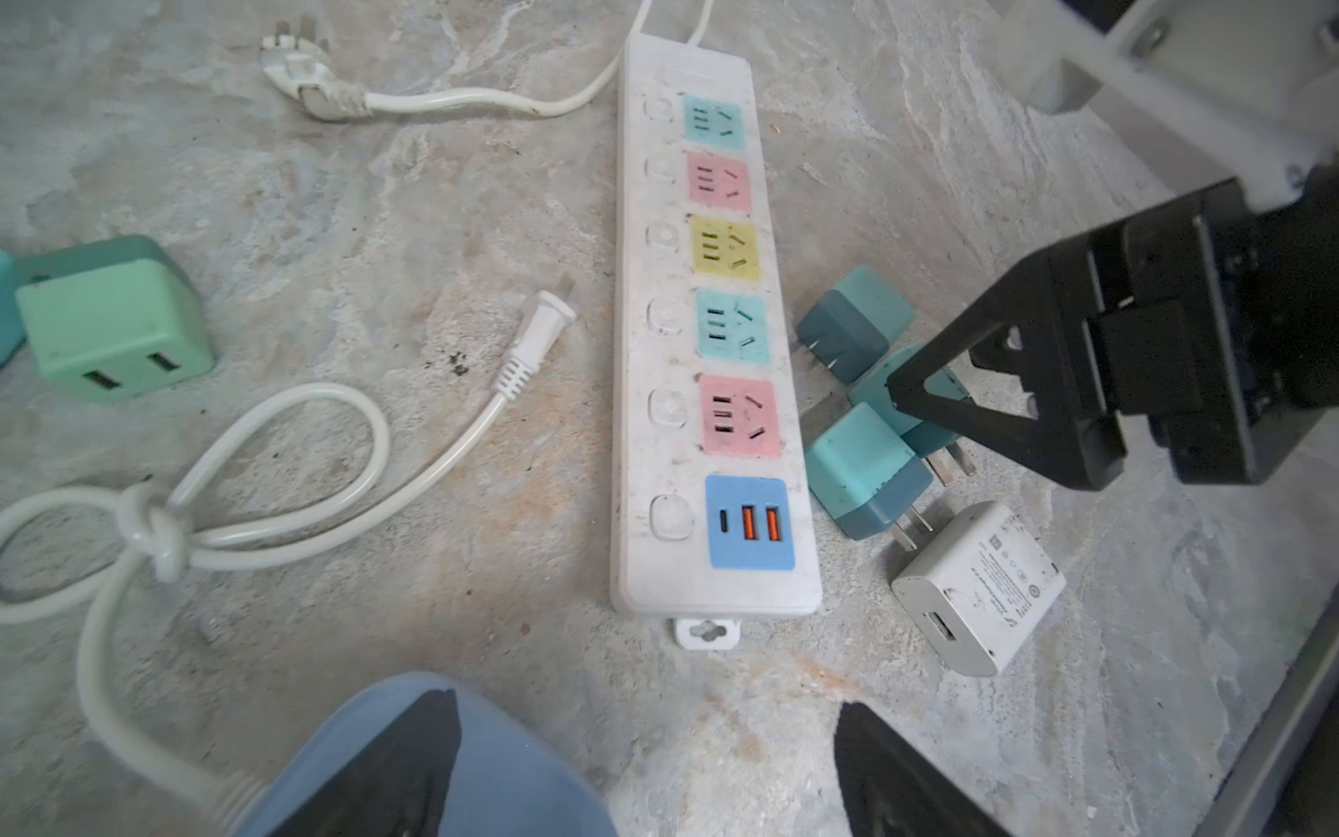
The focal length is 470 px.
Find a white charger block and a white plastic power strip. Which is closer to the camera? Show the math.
White charger block: at (978, 588), depth ≈ 19.6 cm
White plastic power strip: at (713, 559), depth ≈ 17.4 cm
Depths: 17.4 < 19.6
Answer: white plastic power strip
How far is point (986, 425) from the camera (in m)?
0.174
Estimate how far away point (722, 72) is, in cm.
27.5
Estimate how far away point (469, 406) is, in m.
0.198
